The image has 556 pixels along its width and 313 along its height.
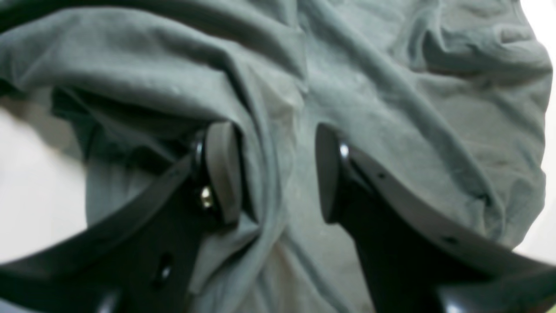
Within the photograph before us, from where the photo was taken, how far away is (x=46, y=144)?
0.503ft

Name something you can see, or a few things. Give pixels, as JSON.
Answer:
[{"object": "t-shirt", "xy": [391, 87]}]

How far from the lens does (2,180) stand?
14.8 centimetres

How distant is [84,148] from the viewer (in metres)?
0.148
